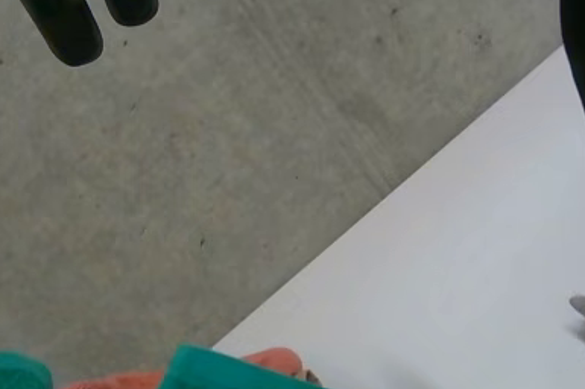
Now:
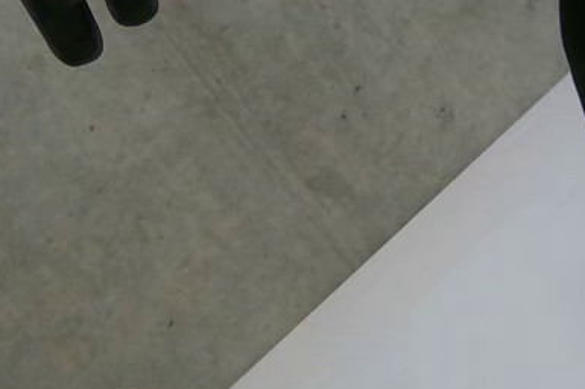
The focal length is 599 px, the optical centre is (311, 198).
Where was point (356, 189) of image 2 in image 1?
[389, 115]
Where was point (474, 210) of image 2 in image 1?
[511, 136]
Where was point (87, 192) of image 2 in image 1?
[121, 108]
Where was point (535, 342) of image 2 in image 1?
[578, 256]
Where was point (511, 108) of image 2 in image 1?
[550, 37]
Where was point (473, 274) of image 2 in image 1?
[511, 195]
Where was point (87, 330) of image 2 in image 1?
[120, 245]
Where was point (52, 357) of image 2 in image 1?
[87, 270]
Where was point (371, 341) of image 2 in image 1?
[404, 260]
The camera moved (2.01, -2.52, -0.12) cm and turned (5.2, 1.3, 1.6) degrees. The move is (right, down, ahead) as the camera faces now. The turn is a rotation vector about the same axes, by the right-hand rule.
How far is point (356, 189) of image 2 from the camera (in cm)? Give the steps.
Match in image 1: (389, 115)
Lens distortion: small
Without the rotation = (389, 115) rotated by (-5.2, -1.3, -1.6) degrees = (373, 168)
Disparity in y = 168 - 189 = -21 px
Pixels from centre = 168 - 198 = -30 px
Depth = (focal length * move down - pixels from centre * move ahead) / disparity = (599 * (-2.52) - (-30) * (-0.12)) / (-21) = (-1509.48 - 3.6) / (-21) = -1513.08 / (-21) = 72.1 cm
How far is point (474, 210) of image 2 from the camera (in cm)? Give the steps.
Match in image 1: (511, 136)
Lens distortion: small
Without the rotation = (511, 136) rotated by (-5.2, -1.3, -1.6) degrees = (494, 186)
Disparity in y = 186 - 210 = -24 px
Pixels from centre = 186 - 198 = -12 px
Depth = (focal length * move down - pixels from centre * move ahead) / disparity = (599 * (-2.52) - (-12) * (-0.12)) / (-24) = (-1509.48 - 1.44) / (-24) = -1510.92 / (-24) = 63.0 cm
